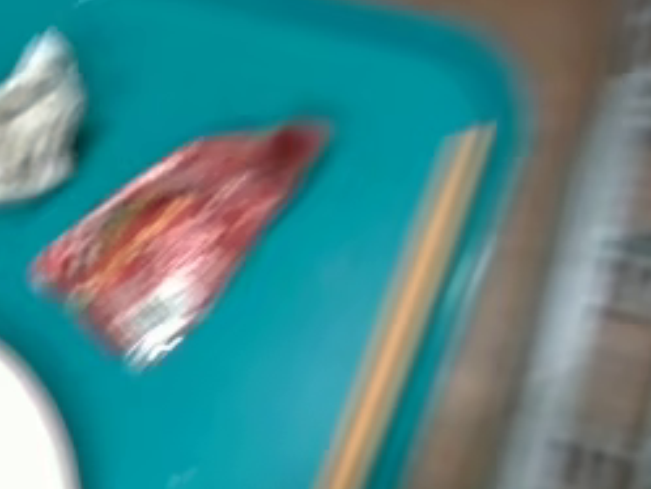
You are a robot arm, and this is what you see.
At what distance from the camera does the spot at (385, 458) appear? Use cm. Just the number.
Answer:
35.0
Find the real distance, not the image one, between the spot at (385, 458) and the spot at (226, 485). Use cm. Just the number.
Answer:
6.9
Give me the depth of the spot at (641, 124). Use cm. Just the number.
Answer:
36.0
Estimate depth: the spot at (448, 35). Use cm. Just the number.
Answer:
37.5
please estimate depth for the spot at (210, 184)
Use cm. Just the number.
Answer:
37.1
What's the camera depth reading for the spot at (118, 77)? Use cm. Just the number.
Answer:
40.4
